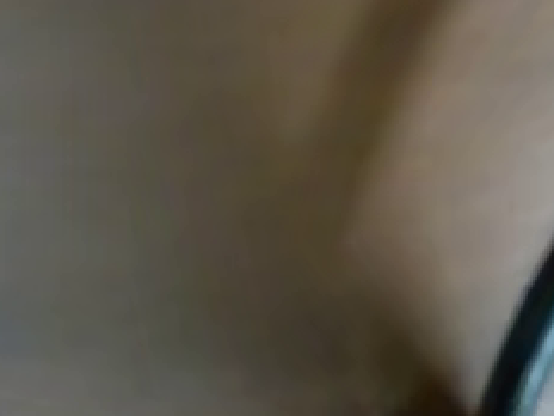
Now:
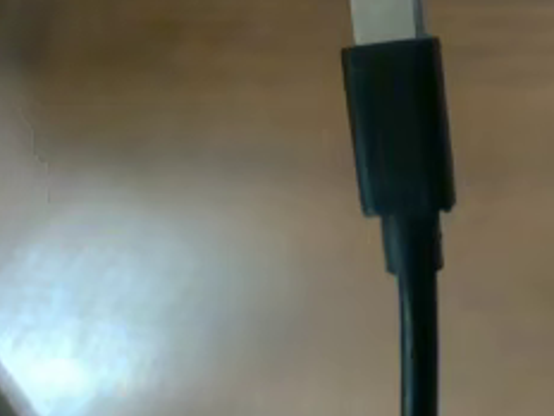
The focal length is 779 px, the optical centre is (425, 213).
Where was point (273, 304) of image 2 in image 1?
out of view
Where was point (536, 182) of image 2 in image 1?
out of view
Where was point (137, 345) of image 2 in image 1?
out of view
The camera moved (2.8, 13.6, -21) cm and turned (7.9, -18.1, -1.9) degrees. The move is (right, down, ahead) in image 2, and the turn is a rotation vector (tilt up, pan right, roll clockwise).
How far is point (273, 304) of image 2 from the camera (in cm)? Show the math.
In image 1: out of view, so can't triangulate
Depth ≈ 36.2 cm
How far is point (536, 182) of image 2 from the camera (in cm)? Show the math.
In image 1: out of view, so can't triangulate
Depth ≈ 31.1 cm
